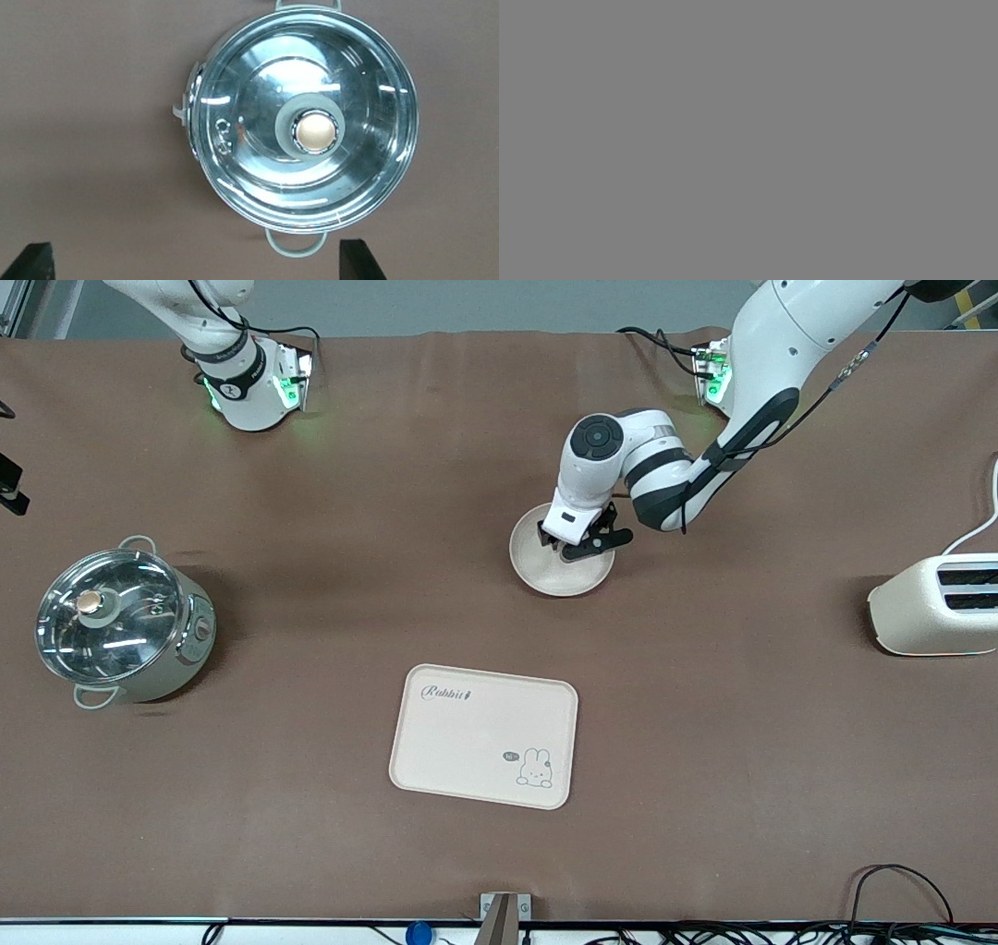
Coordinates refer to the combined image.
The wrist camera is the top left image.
The distance separating the lidded pot seen at (304, 131) from the fingertips is 314 mm.
